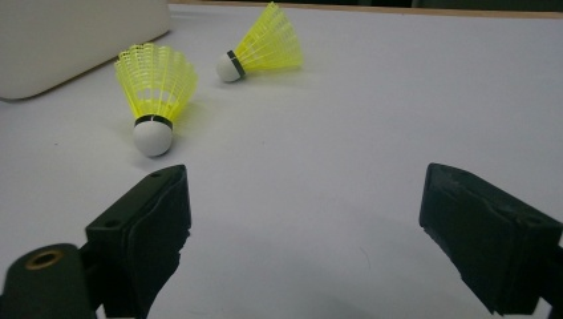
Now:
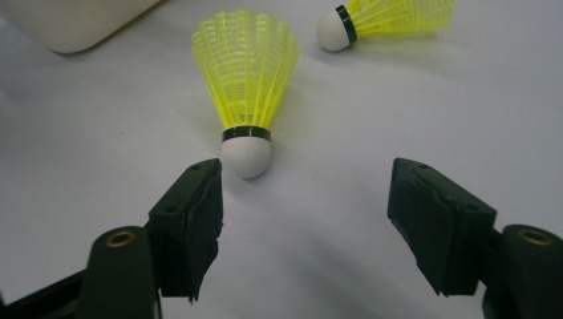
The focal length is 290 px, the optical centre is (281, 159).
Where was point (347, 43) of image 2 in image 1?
[238, 75]
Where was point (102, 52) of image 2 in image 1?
[47, 97]
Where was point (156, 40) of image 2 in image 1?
[95, 87]
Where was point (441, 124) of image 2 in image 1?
[297, 113]
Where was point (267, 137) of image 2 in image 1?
[169, 125]
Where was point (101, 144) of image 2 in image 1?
[35, 153]
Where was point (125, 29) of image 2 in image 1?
[70, 82]
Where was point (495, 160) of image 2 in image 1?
[329, 127]
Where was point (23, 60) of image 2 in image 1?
out of view
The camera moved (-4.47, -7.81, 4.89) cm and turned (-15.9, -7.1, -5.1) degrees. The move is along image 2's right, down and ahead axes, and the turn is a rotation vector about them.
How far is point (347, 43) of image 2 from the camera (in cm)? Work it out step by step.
In image 1: (238, 75)
Lens distortion: small
With the camera's turn undone = (238, 75) rotated by (15.9, 7.1, 5.1) degrees = (284, -24)
Parallax in y = -24 − 43 = -67 px
Pixels from centre = -24 − 159 = -183 px
Depth = (focal length × move down − pixels from centre × move ahead) / parallax = (290 × (-7.81) − (-183) × 4.89) / (-67) = (-2264.9 − (-894.87)) / (-67) = -1370.03 / (-67) = 20.4 cm
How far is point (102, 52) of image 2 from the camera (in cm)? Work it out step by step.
In image 1: (47, 97)
Lens distortion: small
With the camera's turn undone = (47, 97) rotated by (15.9, 7.1, 5.1) degrees = (90, -5)
Parallax in y = -5 − 52 = -57 px
Pixels from centre = -5 − 159 = -164 px
Depth = (focal length × move down − pixels from centre × move ahead) / parallax = (290 × (-7.81) − (-164) × 4.89) / (-57) = (-2264.9 − (-801.96)) / (-57) = -1462.94 / (-57) = 25.7 cm
